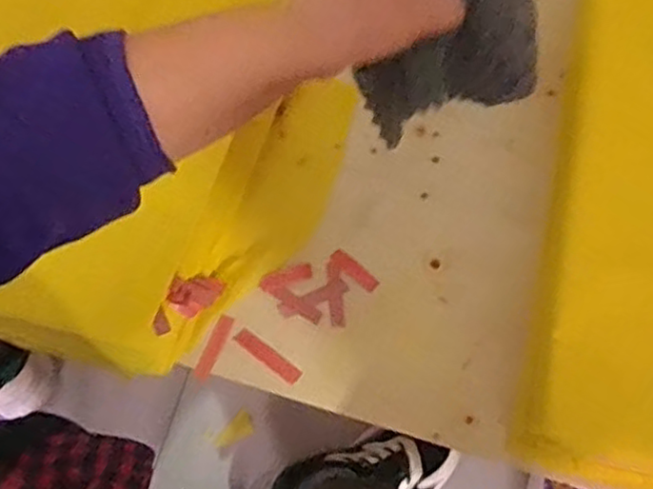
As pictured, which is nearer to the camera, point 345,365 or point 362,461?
point 345,365

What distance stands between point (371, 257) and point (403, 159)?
80 mm

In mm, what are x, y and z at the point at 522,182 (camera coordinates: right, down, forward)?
(148, -48, 487)

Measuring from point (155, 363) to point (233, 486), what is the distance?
0.455 meters

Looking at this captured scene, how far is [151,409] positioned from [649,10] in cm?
74.3

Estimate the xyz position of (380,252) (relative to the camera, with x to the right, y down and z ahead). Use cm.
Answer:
(4.0, 0.5, 48.7)

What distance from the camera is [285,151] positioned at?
1.665 feet

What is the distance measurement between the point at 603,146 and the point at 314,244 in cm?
21.2

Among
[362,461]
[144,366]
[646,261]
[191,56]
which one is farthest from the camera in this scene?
[362,461]

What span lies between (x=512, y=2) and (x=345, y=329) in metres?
0.251

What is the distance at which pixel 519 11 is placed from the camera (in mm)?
340

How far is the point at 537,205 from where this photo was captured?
0.480 meters

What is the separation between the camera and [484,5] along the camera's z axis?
34.4 centimetres

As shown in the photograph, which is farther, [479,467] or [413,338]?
[479,467]

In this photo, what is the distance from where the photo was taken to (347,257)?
48.8 cm

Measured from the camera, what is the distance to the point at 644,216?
374 mm

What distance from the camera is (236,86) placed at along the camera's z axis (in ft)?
1.040

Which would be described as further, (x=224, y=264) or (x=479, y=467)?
(x=479, y=467)

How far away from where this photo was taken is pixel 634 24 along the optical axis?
416 mm

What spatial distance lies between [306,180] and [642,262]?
247 millimetres

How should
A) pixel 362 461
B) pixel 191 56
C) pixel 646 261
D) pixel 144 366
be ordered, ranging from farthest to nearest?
pixel 362 461
pixel 144 366
pixel 646 261
pixel 191 56

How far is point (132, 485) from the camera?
43.9cm

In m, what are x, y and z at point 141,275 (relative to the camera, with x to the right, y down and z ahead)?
(-0.120, 0.019, 0.447)
